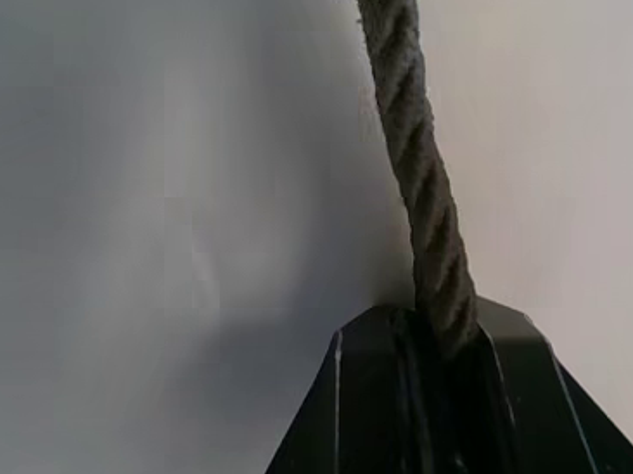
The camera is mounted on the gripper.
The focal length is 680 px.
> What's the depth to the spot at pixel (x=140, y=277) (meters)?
Looks like 0.087 m.
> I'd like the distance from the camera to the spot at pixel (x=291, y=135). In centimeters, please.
9.0 cm.
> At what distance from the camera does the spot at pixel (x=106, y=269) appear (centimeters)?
It's roughly 8.5 cm from the lens.
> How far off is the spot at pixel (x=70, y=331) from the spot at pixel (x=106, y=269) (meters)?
Somewhere around 0.009 m.
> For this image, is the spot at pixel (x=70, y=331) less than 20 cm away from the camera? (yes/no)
Yes.
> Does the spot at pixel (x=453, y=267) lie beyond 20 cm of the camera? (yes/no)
No.
